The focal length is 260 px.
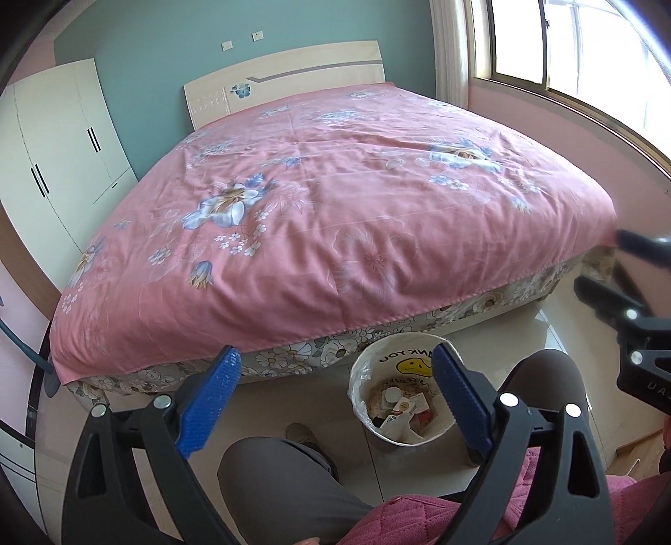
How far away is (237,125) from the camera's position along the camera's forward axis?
52.79 inches

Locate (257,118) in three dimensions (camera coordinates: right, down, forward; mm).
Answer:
(-532, -1056, 1394)

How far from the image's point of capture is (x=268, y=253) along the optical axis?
39.7 centimetres

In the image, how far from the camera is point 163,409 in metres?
0.064

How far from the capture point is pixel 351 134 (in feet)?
2.484

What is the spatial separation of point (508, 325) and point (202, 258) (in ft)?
3.275

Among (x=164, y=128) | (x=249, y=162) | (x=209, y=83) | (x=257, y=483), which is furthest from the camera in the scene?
(x=164, y=128)

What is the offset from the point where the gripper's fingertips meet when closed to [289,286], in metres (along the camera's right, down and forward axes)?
(-0.074, -0.022, 0.253)

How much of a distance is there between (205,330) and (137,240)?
1.300ft

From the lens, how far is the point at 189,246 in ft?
1.439

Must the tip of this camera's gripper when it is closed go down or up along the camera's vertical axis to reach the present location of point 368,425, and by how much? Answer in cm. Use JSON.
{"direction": "down", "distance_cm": 24.0}

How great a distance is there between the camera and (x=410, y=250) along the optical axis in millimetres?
401

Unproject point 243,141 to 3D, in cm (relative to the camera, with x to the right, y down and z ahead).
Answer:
(-42.6, -61.6, 97.9)

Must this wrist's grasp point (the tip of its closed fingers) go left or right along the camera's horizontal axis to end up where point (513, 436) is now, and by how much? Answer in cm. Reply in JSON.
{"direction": "right", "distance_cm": 5.2}

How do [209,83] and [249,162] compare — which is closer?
[249,162]

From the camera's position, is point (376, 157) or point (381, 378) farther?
point (381, 378)

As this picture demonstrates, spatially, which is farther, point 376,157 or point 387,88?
point 387,88

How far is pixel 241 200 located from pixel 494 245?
21.16 inches

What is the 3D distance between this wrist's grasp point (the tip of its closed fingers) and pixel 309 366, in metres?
0.409

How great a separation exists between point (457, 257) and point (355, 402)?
0.318m

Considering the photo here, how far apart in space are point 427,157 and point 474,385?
0.609 metres

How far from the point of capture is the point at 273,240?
41.2 cm

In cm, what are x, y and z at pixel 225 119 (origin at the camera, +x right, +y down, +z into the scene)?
(-94.5, -133.6, 170.4)

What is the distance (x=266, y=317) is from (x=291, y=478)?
0.805 ft

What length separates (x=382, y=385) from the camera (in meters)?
0.707

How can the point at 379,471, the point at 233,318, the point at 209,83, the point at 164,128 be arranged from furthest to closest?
the point at 164,128, the point at 209,83, the point at 379,471, the point at 233,318

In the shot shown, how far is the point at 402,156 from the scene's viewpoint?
578mm
